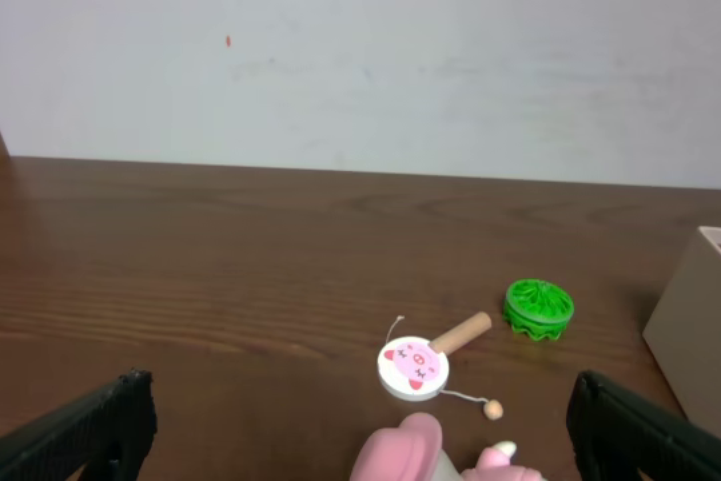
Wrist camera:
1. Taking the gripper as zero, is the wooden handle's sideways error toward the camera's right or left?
right
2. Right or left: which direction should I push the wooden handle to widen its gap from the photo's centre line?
right
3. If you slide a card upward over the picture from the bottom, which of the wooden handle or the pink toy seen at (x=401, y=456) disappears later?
the wooden handle
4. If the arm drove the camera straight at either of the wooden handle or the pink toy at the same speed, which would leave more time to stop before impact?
the wooden handle
